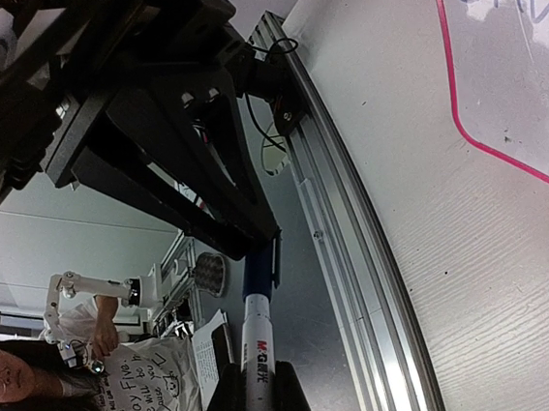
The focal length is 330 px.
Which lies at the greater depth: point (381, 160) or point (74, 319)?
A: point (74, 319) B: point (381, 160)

A

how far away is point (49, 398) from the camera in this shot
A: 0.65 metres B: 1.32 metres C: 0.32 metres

A

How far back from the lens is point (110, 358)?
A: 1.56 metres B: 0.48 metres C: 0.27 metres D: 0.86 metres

D

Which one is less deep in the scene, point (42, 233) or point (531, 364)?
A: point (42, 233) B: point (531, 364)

B

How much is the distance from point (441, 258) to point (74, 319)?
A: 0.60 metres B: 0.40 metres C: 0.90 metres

C

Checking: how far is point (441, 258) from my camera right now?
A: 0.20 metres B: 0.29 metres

B

